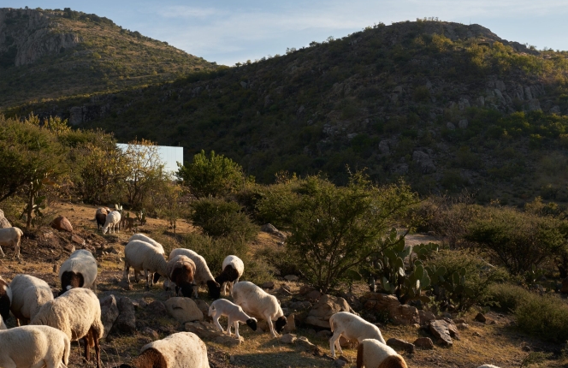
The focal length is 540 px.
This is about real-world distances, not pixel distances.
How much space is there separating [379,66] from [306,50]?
12.1 meters

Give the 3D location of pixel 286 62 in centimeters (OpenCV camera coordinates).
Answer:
(30, -1305, 5796)

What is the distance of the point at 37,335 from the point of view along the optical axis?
531 centimetres

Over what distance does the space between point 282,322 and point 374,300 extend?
10.5ft

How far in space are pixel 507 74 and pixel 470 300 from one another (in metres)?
38.7

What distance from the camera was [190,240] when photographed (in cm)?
1450

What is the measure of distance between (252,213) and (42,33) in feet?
191

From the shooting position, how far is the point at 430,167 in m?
37.7

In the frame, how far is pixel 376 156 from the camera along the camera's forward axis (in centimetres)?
3951

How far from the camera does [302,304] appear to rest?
11.4 m

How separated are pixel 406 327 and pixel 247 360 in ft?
15.5

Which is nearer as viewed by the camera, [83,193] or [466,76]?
[83,193]

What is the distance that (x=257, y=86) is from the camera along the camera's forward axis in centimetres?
5463

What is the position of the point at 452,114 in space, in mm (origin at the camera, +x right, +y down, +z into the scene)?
(13191, -5464, 42891)

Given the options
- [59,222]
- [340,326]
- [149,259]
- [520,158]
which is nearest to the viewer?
[340,326]

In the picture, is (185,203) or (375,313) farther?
(185,203)

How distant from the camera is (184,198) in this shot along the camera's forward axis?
25265mm

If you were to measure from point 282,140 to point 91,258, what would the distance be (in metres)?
36.2

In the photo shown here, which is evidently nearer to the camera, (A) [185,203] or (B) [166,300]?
(B) [166,300]

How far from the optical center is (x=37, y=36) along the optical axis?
69364 mm

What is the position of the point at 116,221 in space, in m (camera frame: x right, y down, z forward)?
(-5.18, 1.15, 16.41)

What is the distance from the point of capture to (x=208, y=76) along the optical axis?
5785 cm

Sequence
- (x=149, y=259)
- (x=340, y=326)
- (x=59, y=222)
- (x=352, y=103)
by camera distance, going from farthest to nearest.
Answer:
1. (x=352, y=103)
2. (x=59, y=222)
3. (x=149, y=259)
4. (x=340, y=326)
